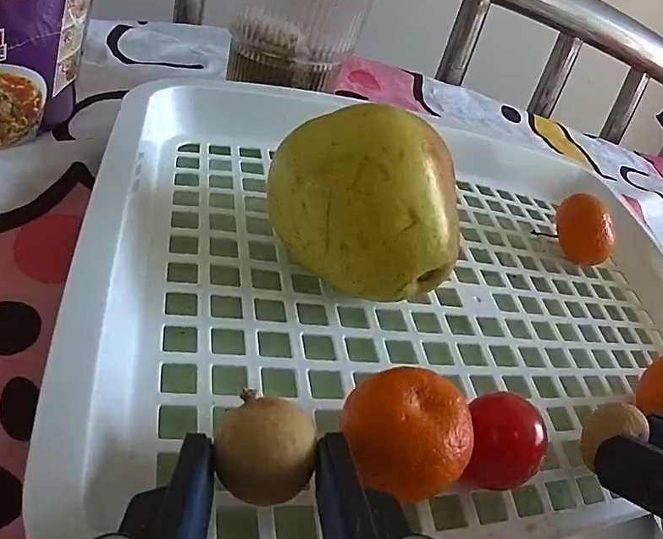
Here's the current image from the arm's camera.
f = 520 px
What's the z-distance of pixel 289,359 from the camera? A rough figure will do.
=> 7 in
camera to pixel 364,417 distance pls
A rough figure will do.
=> 5 in
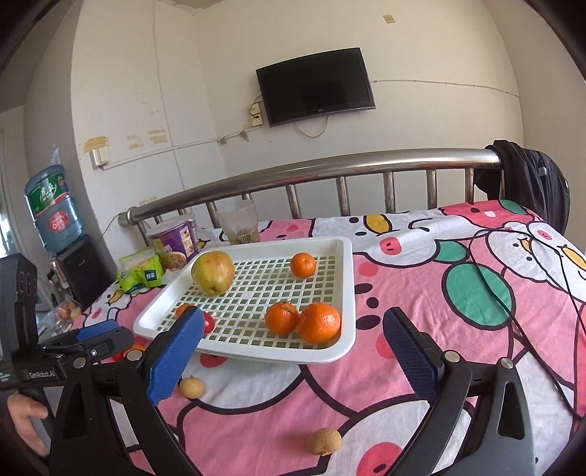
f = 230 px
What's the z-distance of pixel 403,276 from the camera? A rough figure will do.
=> 12 in
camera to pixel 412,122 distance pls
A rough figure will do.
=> 48 in
